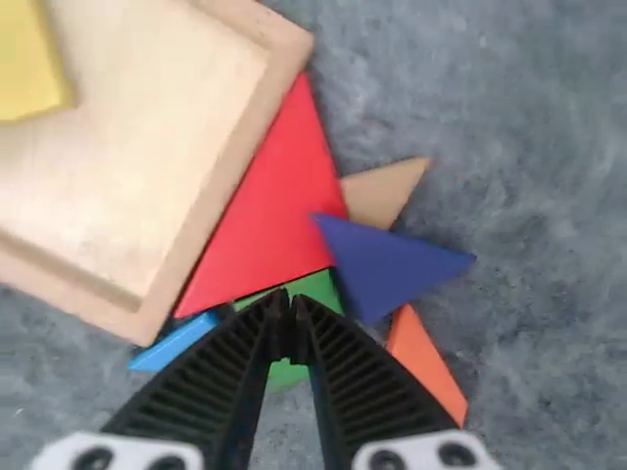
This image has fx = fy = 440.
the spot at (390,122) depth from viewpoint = 0.163 metres
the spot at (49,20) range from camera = 0.152 metres
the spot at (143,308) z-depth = 0.156 metres
